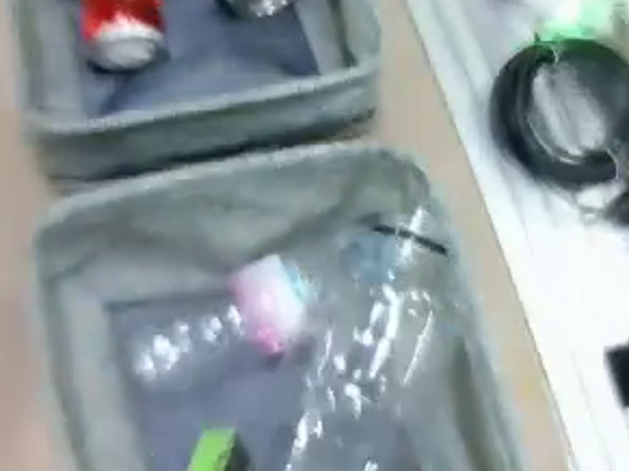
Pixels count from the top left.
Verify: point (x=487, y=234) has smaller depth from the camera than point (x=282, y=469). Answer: no
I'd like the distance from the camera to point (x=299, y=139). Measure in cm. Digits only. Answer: 48.0
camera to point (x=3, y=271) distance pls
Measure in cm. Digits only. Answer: 47.3
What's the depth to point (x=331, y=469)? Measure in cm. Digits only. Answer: 44.8
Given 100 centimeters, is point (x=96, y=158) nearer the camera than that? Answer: yes
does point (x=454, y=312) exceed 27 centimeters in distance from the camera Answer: yes
